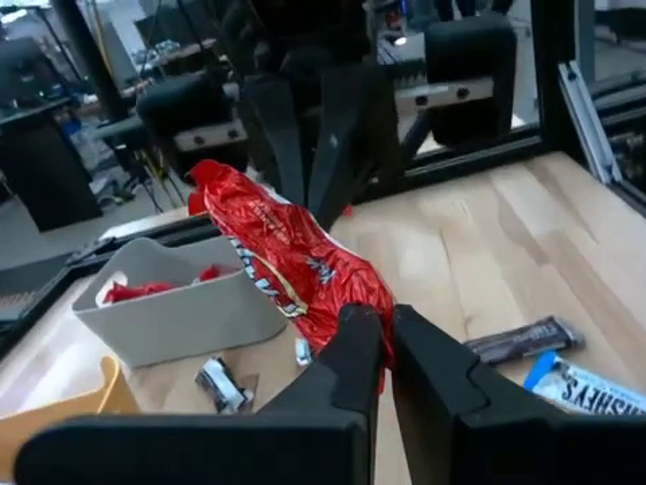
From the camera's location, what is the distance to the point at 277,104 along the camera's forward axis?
0.204 metres

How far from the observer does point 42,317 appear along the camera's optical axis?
608 millimetres

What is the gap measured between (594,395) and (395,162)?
17.8 centimetres

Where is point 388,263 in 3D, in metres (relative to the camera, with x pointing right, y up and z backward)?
(0.070, -0.022, -0.461)

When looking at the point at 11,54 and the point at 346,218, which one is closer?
the point at 346,218

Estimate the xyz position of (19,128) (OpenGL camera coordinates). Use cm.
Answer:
(-239.1, 89.8, -353.8)

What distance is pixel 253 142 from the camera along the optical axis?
22.4cm

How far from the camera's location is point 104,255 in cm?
69.5

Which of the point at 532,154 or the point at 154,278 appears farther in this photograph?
the point at 532,154

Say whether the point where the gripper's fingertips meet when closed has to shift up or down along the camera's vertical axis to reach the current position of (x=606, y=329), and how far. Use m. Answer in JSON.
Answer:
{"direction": "down", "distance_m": 0.042}

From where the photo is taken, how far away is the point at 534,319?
32.7 cm

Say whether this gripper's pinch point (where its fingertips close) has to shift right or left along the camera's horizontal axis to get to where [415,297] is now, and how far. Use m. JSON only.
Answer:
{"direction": "right", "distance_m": 0.070}

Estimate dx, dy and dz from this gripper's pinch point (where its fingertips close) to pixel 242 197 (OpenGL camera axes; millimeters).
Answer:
(-38, 33, -18)

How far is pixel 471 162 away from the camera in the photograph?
57.2 cm

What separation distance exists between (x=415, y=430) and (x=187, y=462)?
2.06 inches

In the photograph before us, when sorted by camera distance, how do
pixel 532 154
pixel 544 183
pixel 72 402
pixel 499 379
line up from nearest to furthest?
1. pixel 499 379
2. pixel 72 402
3. pixel 544 183
4. pixel 532 154

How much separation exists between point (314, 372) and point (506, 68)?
0.601 ft

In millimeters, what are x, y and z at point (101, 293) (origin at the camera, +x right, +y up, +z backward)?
(-224, -51, -451)

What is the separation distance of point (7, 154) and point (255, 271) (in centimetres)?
436.8

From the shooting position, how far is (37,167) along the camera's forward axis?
3.676m

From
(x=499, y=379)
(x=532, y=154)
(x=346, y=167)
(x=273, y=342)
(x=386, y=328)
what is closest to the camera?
(x=499, y=379)

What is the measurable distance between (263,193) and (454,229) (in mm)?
382

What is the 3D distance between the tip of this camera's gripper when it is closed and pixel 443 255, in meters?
0.349

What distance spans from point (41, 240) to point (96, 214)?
528 millimetres

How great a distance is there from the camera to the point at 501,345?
0.305 meters

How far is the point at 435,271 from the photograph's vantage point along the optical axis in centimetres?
42.0
